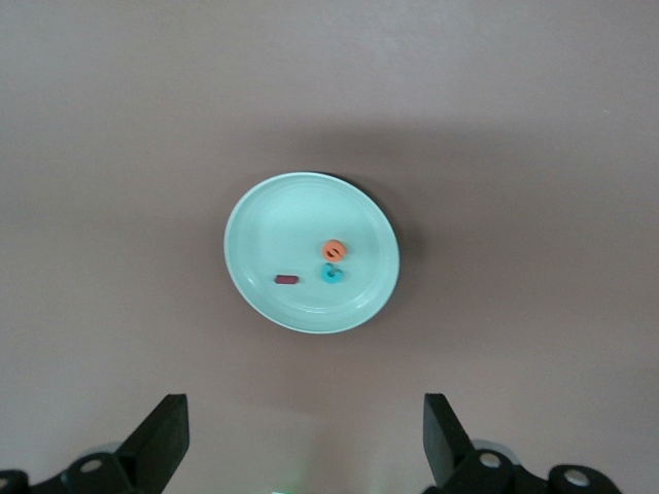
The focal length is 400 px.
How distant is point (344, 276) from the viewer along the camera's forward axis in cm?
46.7

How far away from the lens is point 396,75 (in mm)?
380

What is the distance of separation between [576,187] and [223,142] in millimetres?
367

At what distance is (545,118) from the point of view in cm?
37.5

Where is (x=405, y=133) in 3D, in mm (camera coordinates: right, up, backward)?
(73, 119, -400)

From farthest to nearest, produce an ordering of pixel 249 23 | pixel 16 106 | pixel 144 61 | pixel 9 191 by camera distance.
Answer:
pixel 9 191
pixel 16 106
pixel 144 61
pixel 249 23

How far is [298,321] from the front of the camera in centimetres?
48.6

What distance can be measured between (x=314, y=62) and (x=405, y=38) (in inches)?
3.46

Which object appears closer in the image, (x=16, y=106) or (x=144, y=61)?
(x=144, y=61)

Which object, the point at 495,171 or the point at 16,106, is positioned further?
the point at 16,106

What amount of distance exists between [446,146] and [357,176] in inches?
3.71

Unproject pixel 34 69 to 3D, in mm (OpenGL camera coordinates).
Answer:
(-326, 199, -432)

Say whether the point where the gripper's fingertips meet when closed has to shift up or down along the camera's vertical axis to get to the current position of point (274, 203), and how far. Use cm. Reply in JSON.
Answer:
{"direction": "up", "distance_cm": 11.6}

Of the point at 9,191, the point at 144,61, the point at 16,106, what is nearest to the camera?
the point at 144,61

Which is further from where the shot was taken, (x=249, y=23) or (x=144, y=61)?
(x=144, y=61)

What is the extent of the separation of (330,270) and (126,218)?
0.856 ft

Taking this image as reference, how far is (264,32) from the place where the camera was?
0.382 m

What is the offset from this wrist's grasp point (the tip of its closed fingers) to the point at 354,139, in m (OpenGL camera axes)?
(0.033, 0.177, -0.246)

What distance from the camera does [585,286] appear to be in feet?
1.420

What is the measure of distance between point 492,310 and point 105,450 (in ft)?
2.194

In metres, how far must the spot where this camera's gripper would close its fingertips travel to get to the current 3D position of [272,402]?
0.446

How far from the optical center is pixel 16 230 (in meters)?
0.523

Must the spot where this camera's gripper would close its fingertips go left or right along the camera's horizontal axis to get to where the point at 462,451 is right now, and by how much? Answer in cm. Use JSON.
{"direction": "right", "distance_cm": 4.8}

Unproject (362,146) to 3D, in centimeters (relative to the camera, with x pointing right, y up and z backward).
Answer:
(3.1, 10.8, -41.1)

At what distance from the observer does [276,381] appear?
557 mm

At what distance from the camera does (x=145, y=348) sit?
1.874 ft

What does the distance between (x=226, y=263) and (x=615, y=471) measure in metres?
0.579
